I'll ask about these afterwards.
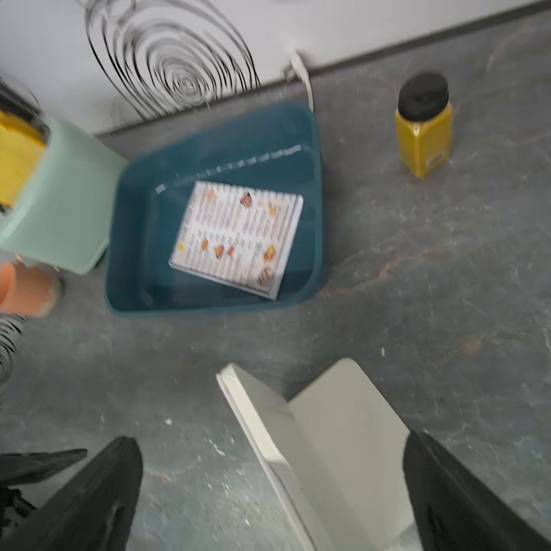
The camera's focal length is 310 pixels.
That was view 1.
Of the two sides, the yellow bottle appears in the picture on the right.
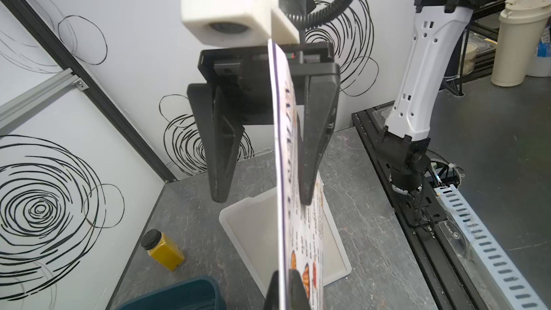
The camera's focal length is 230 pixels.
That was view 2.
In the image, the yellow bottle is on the left.
